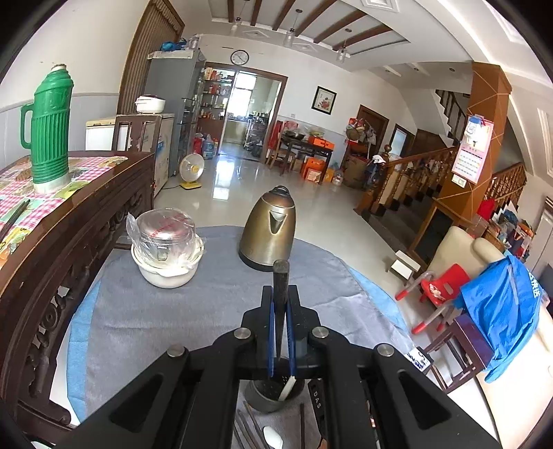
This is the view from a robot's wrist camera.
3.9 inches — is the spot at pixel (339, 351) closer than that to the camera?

Yes

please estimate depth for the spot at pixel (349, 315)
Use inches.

20.7 inches

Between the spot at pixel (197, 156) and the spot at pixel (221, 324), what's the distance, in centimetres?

228.4 centimetres

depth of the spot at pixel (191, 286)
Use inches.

19.0 inches

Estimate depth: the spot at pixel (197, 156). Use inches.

88.2 inches

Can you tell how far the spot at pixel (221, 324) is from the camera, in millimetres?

418 millimetres

